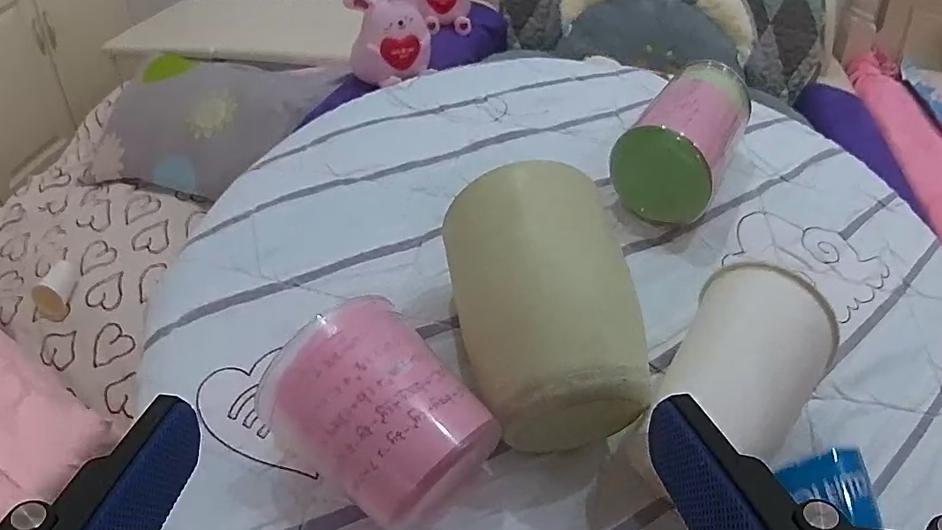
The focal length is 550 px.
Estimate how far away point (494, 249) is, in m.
0.21
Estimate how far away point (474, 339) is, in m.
0.20
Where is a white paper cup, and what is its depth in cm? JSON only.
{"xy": [758, 349], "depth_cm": 17.4}
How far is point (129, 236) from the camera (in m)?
0.97
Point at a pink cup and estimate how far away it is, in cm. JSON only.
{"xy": [355, 393], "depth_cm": 17.1}
